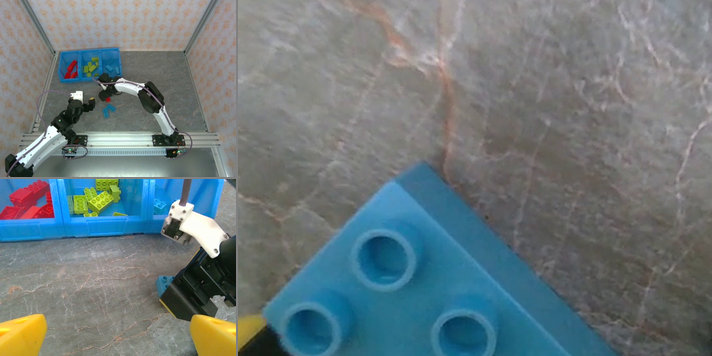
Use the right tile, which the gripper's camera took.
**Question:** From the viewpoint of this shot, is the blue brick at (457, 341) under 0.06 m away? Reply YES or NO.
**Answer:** NO

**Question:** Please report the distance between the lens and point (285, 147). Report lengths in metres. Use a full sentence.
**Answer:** Point (285, 147) has a depth from the camera of 0.098 m.

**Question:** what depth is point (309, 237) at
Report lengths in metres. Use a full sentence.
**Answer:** The z-distance from the camera to point (309, 237) is 0.101 m.

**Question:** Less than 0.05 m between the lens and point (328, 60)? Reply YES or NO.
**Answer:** NO

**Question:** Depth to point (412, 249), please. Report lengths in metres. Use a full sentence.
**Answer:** The depth at point (412, 249) is 0.073 m.

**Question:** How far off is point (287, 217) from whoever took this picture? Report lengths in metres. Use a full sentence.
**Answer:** Point (287, 217) is at a depth of 0.101 m.

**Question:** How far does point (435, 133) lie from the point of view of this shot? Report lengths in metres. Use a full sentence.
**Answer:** From the viewpoint of this photo, point (435, 133) is 0.094 m away.

